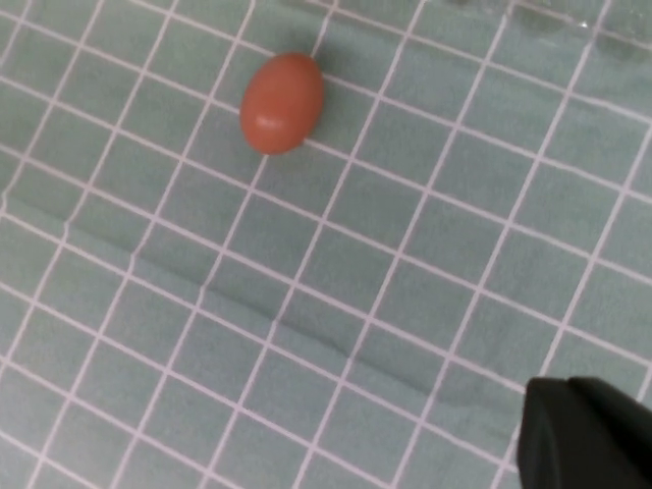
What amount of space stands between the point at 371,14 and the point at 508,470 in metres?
0.267

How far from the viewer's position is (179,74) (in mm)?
382

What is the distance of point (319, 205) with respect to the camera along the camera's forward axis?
1.181 ft

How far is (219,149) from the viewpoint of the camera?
0.373 metres

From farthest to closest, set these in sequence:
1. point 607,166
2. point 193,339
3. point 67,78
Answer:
point 67,78 → point 193,339 → point 607,166

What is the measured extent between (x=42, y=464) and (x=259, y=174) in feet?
0.711

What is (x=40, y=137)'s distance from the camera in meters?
0.393

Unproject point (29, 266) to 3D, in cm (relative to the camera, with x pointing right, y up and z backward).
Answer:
(-18.3, -0.5, -38.6)

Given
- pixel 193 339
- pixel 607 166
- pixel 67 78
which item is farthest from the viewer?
pixel 67 78

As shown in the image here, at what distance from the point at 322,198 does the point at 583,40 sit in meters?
0.168

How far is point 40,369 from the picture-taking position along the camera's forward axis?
37.9cm

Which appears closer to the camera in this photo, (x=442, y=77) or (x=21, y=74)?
(x=442, y=77)

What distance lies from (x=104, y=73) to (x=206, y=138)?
0.080 meters

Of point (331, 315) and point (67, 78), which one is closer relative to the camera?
point (331, 315)

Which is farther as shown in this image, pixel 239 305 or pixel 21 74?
pixel 21 74

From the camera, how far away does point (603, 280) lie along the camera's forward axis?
33.1cm

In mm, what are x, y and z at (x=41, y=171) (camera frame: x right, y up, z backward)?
(-177, 54, -391)

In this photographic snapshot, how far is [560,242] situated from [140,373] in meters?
0.251

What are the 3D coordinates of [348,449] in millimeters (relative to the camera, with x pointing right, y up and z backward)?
(14, -107, -344)

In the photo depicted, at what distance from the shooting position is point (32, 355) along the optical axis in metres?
0.380

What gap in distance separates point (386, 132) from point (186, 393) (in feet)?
0.627

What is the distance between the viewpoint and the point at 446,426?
337mm

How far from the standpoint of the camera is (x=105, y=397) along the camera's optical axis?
370 mm
